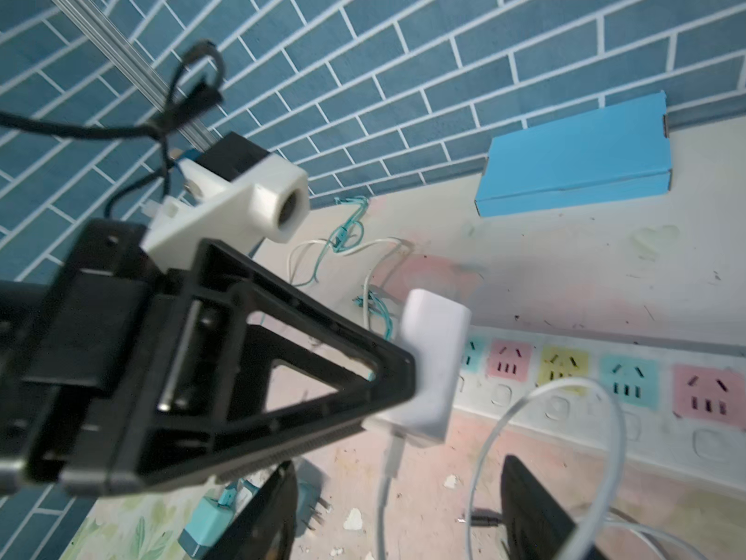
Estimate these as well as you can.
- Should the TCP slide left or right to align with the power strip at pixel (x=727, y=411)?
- Right, I think.
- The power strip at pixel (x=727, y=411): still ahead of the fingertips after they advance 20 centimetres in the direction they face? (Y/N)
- N
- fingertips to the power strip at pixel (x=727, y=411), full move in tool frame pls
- It's 20.7 centimetres to the right, 6.2 centimetres down and 8.2 centimetres forward.
